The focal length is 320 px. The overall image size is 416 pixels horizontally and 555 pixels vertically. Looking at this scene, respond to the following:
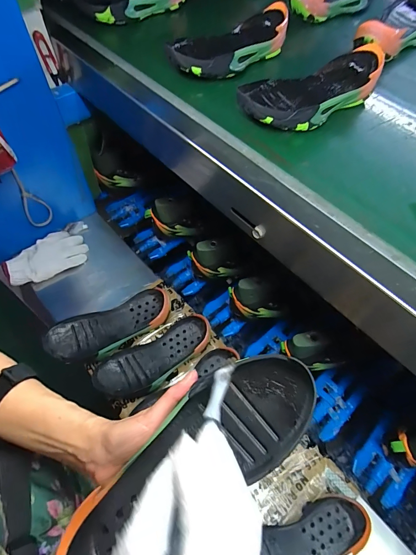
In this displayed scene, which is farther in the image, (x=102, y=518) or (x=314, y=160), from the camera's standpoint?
(x=314, y=160)

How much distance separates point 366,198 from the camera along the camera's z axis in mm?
389

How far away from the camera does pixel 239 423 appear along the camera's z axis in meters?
0.284

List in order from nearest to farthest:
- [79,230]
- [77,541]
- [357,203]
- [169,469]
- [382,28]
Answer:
[169,469], [77,541], [357,203], [382,28], [79,230]

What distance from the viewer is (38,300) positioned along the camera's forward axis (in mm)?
751

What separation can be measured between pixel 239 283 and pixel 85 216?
465 mm

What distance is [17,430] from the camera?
31.4 centimetres

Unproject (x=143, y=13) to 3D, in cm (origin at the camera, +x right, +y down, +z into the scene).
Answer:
(-12.4, -50.8, 61.5)

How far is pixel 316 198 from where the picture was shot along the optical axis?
0.385 m

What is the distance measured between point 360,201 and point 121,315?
0.499 meters

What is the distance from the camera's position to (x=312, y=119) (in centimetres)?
43.3

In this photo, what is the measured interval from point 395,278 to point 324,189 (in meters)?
0.138

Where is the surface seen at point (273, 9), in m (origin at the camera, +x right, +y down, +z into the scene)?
(0.114, -0.468, 0.559)

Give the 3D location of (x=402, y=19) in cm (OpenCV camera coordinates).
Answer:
(37.8, -50.2, 62.1)

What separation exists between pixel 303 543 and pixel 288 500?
58 mm

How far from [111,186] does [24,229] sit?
0.267 m

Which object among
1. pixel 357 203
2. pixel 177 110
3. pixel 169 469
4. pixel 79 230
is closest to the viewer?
pixel 169 469

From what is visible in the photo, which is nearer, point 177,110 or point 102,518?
point 102,518

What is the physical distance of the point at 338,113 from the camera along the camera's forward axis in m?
0.477

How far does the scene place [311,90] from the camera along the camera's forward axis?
1.592 feet

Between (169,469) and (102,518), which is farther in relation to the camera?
(102,518)

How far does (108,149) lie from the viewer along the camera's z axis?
0.834 meters

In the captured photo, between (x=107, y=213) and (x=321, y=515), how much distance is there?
804 millimetres
